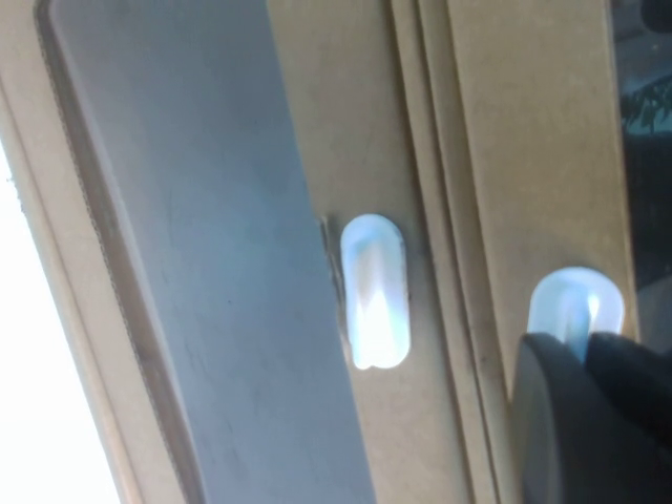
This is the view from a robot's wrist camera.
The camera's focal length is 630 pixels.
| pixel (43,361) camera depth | 0.219 m. |
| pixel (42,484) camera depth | 0.216 m. |
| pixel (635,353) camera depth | 0.104 m. |
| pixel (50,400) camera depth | 0.221 m. |
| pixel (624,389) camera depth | 0.102 m. |
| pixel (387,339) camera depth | 0.140 m. |
